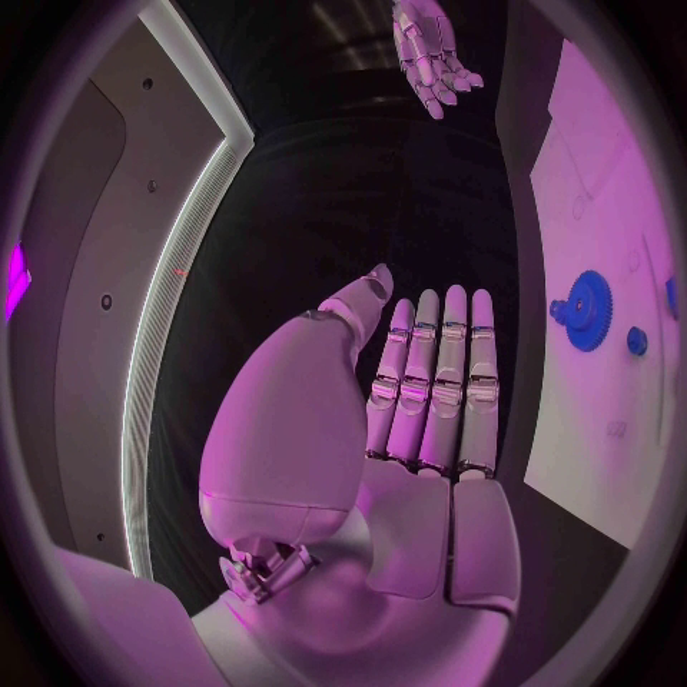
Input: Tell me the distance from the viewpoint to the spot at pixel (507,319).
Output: 49.5 centimetres
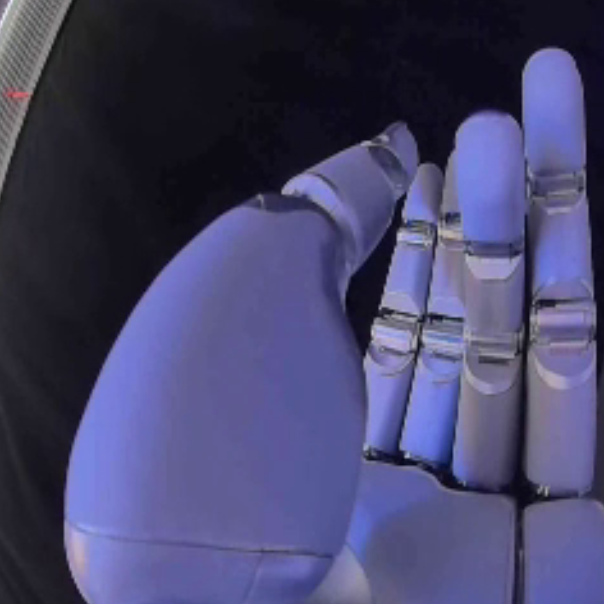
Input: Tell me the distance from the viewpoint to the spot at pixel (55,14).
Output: 105.4 centimetres
